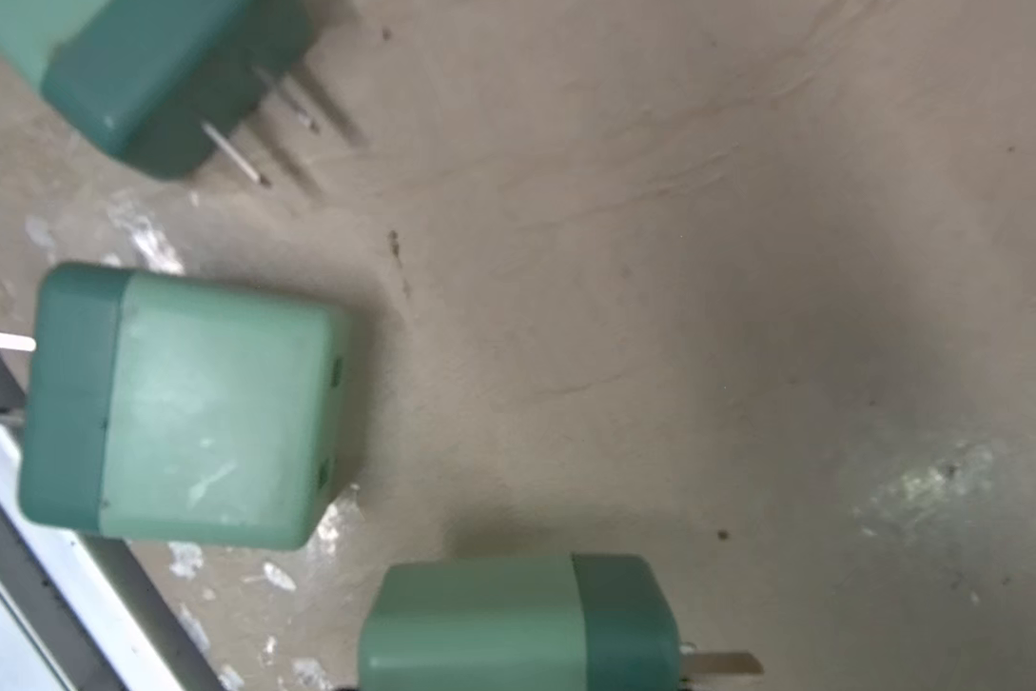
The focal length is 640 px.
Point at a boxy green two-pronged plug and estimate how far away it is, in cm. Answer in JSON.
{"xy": [183, 377], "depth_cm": 10.3}
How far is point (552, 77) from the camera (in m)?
0.13
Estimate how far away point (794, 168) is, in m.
0.14
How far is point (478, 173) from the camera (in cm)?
13.1
